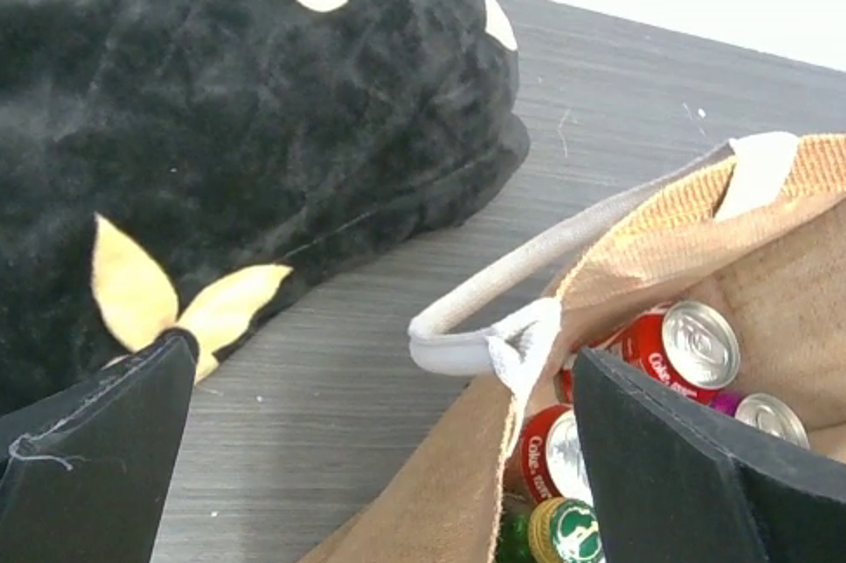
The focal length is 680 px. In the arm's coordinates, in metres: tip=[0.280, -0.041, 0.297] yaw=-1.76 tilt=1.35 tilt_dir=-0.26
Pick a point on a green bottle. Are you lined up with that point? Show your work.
Green bottle: pixel (550, 537)
Going straight down, the gripper lands at: (247, 512)
Gap right in the image ≈ 0.095 m
Gap up in the image ≈ -0.027 m
Image right, in the arm's axes = (cos(yaw), sin(yaw)) = (cos(-1.76), sin(-1.76)) = (-0.188, -0.982)
Image up, in the arm's axes = (-sin(yaw), cos(yaw)) = (0.982, -0.188)
Move = gap right * image right + gap up * image up = 0.095 * (-0.188, -0.982) + (-0.027) * (0.982, -0.188) = (-0.044, -0.088) m
Target = tip + move = (0.280, -0.041) + (-0.044, -0.088) = (0.236, -0.129) m
Distance to move = sqrt((-0.044)^2 + (-0.088)^2) = 0.098 m
Lined up (within 0.02 m)? 0.098 >= 0.02, so no
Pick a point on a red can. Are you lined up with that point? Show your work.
Red can: pixel (546, 468)
Going straight down, the gripper lands at: (247, 512)
Gap right in the image ≈ 0.135 m
Gap up in the image ≈ 0.013 m
Image right, in the arm's axes = (cos(yaw), sin(yaw)) = (cos(-1.76), sin(-1.76)) = (-0.188, -0.982)
Image up, in the arm's axes = (-sin(yaw), cos(yaw)) = (0.982, -0.188)
Move = gap right * image right + gap up * image up = 0.135 * (-0.188, -0.982) + 0.013 * (0.982, -0.188) = (-0.013, -0.135) m
Target = tip + move = (0.280, -0.041) + (-0.013, -0.135) = (0.267, -0.176) m
Distance to move = sqrt((-0.013)^2 + (-0.135)^2) = 0.136 m
Lined up (within 0.02 m)? 0.136 >= 0.02, so no
